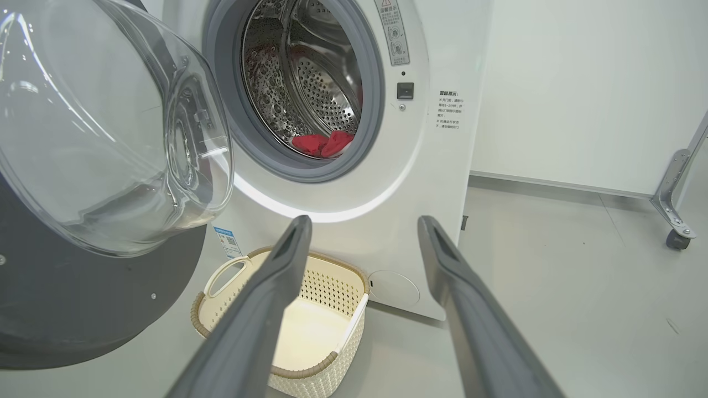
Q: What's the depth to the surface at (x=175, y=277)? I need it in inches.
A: Approx. 12.7 in.
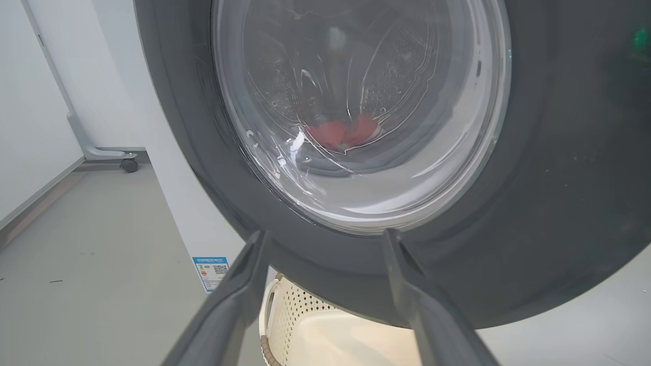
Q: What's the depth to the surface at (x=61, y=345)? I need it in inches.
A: Approx. 15.0 in.
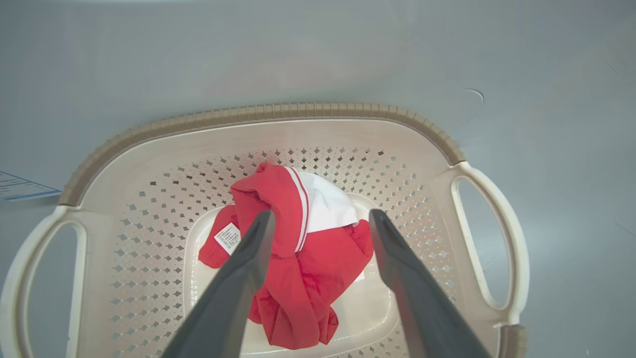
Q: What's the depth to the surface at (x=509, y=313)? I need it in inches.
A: Approx. 4.7 in.
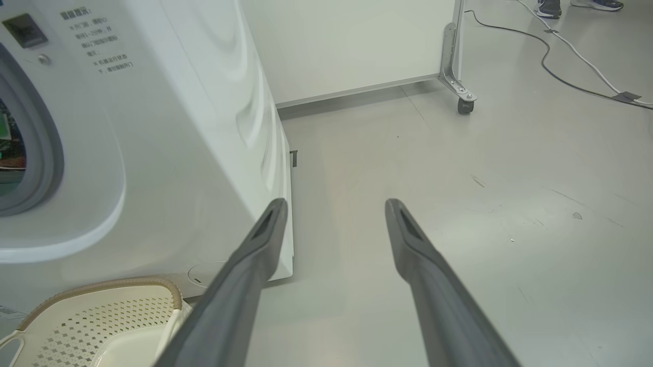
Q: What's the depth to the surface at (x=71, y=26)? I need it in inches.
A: Approx. 6.4 in.
